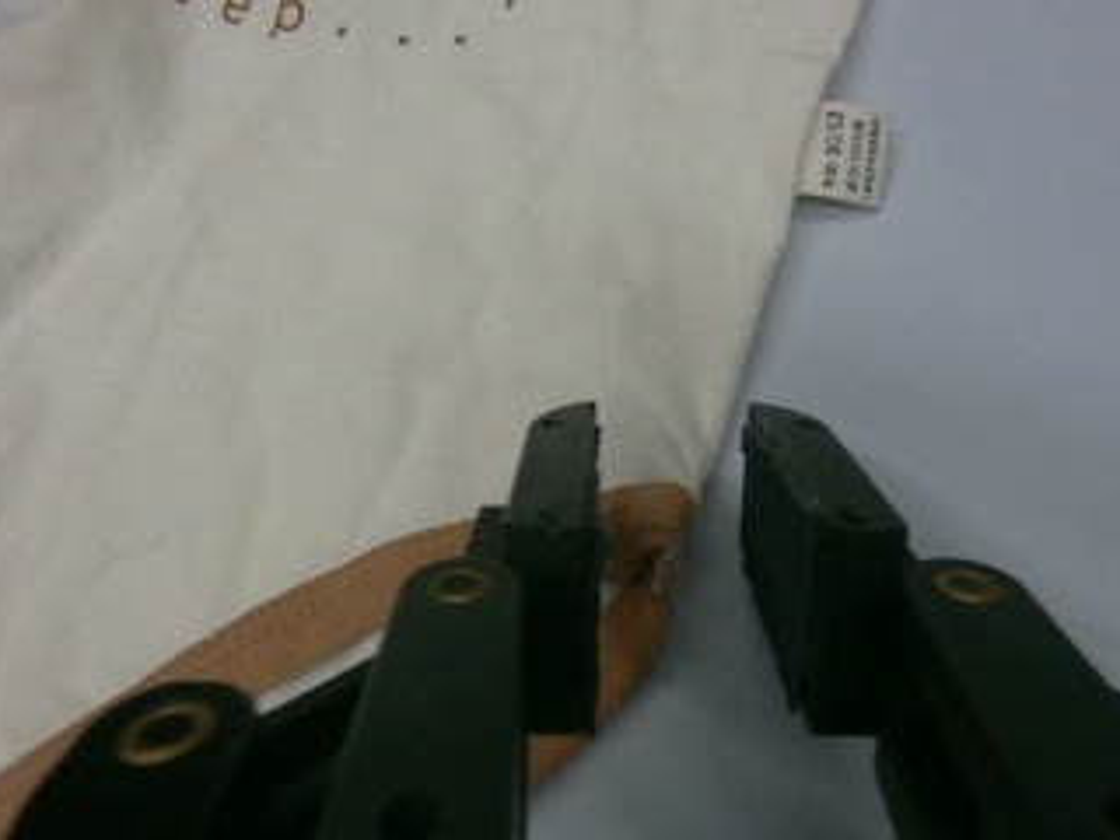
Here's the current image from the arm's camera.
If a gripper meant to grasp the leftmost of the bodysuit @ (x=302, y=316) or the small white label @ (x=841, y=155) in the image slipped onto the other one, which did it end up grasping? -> The small white label
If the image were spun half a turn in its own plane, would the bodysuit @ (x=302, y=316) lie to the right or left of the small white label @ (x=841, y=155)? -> Right
